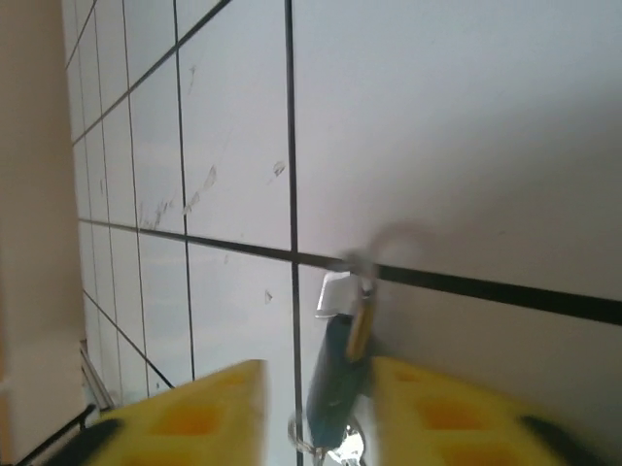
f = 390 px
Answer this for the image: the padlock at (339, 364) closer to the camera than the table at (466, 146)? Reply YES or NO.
NO
